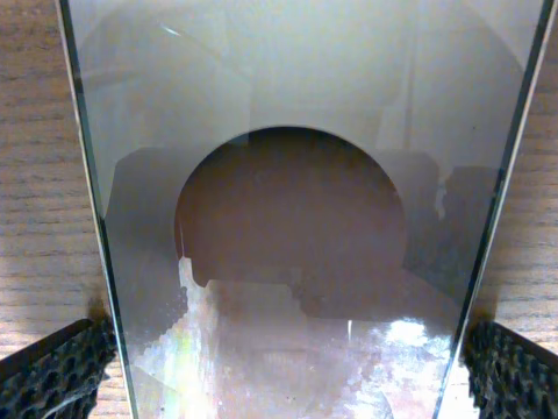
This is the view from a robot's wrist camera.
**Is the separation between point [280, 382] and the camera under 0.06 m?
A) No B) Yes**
A

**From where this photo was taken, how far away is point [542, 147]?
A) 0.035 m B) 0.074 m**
B

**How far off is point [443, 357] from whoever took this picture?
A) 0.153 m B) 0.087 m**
B

